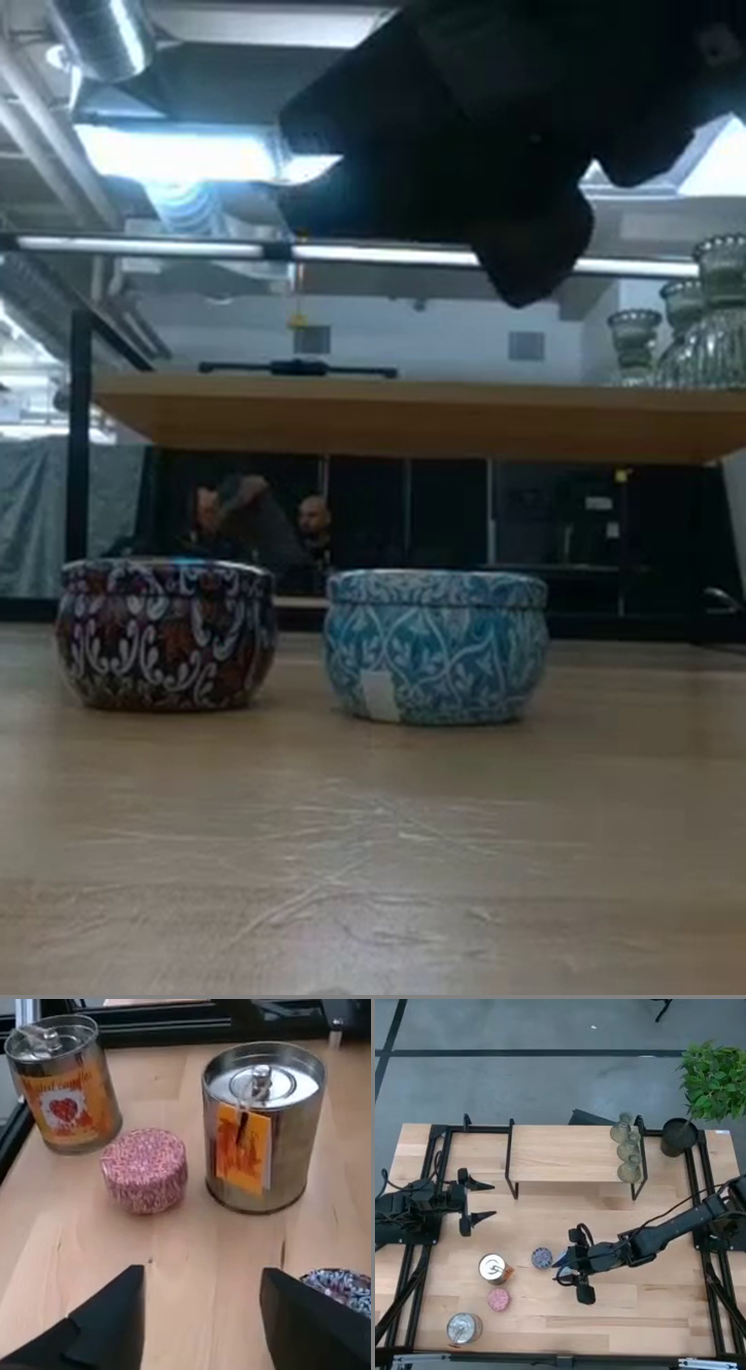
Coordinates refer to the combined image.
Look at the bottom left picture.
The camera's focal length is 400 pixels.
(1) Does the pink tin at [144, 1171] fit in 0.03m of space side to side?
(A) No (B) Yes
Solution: A
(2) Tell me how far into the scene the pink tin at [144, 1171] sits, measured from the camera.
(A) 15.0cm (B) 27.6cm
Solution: B
